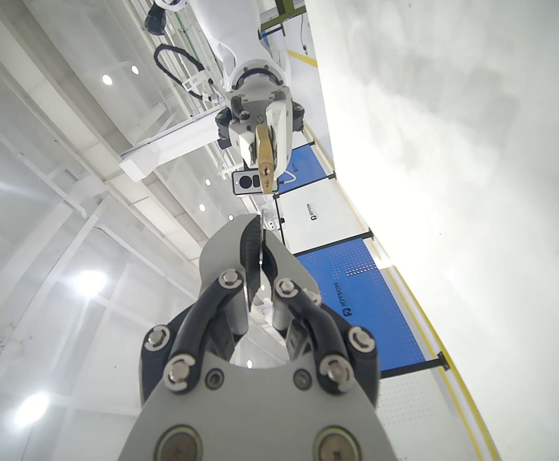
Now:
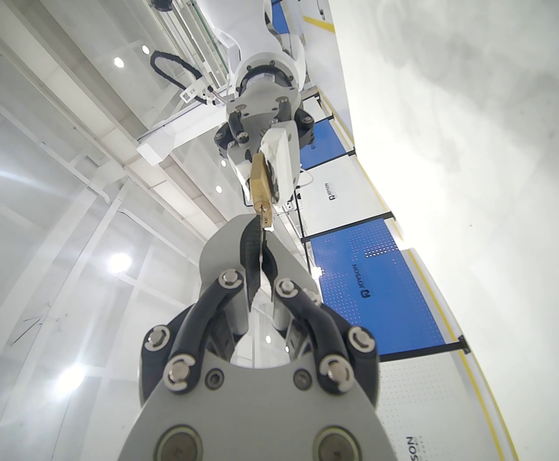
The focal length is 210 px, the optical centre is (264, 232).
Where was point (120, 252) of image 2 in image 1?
[94, 270]
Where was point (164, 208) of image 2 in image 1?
[144, 224]
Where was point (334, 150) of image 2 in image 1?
[315, 173]
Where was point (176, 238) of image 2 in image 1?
[155, 256]
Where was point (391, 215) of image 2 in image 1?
[370, 235]
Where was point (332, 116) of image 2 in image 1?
[313, 142]
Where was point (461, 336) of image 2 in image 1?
[440, 352]
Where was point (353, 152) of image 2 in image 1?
[333, 175]
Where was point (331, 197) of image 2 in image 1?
[312, 217]
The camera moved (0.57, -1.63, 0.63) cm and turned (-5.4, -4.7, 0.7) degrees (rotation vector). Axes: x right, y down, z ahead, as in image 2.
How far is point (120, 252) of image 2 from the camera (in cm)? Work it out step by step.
Match in image 1: (94, 270)
Lens distortion: too large to triangulate
Depth by eye ≈ 269.1 cm
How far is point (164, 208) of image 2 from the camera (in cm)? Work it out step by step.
Match in image 1: (144, 224)
Lens distortion: small
Without the rotation = (144, 224) rotated by (5.4, 4.7, -0.7) degrees = (165, 206)
Parallax in y = 206 − 208 = -2 px, too small to triangulate
Depth by eye ≈ 360.3 cm
